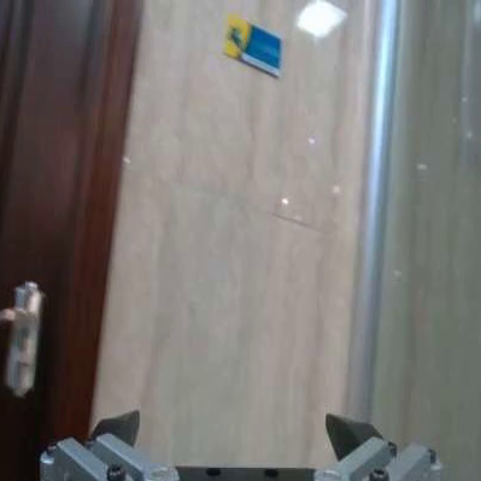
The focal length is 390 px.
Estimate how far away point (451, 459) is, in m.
0.876
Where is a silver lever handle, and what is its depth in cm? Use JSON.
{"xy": [24, 314], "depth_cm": 67.4}
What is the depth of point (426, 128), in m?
0.912
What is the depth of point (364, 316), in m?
0.789
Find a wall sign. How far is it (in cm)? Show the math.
Location: (250, 45)
Edges: (226, 33), (280, 56)
Size in pixels = √((280 - 226)² + (56 - 33)²) = 59 px
True size ≈ 11.5 cm
Distance from the camera = focal length · true size / size in pixels = 390 · 11.5 / 59 = 76.0 cm
